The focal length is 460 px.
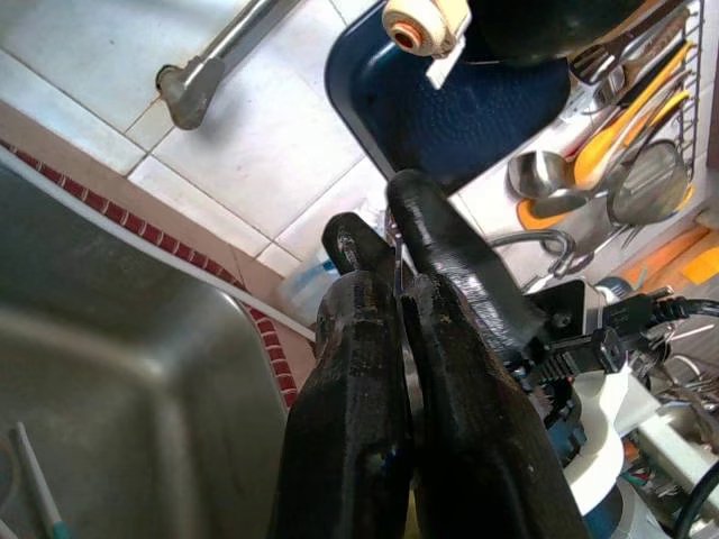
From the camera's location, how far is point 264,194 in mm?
541

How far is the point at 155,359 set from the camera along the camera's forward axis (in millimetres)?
495

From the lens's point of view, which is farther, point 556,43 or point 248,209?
point 248,209

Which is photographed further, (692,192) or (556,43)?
(692,192)

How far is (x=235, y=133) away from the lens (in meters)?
0.477

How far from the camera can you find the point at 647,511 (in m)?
0.181

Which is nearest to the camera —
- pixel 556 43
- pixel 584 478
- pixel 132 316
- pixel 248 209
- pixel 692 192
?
pixel 584 478

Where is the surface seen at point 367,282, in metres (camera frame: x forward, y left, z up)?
(0.086, -0.001, -0.002)

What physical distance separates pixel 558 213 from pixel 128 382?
0.667m

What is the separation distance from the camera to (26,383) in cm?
39.6

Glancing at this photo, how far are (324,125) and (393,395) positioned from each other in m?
0.498

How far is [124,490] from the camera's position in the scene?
0.402 metres

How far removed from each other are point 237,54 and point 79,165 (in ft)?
0.579

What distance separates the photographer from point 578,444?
0.498 feet

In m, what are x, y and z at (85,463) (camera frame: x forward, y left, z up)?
(0.393, 0.243, -0.167)

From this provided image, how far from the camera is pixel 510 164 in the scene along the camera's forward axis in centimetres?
67.8

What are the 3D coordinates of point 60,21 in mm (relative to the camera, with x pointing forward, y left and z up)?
(357, 242, 199)

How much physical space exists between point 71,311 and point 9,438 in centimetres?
12.0

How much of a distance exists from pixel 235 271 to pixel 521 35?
1.251 ft

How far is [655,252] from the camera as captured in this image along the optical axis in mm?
1054

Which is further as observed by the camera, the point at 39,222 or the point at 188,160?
the point at 188,160

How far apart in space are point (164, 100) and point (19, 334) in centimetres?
25.2

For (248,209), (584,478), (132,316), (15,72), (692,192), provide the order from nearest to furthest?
1. (584,478)
2. (15,72)
3. (132,316)
4. (248,209)
5. (692,192)
